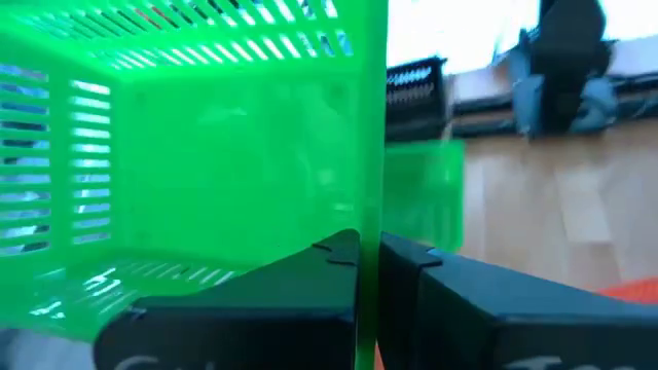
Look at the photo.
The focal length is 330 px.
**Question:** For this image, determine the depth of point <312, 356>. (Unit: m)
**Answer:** about 0.037 meters

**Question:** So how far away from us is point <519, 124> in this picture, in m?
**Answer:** about 0.525 meters

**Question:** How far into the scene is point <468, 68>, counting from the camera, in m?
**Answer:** about 0.645 meters

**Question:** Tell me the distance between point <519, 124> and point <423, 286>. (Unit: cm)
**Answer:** about 55.6 centimeters

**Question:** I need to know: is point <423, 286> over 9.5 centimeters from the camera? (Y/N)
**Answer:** N

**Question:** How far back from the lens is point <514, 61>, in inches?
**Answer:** about 23.4 inches

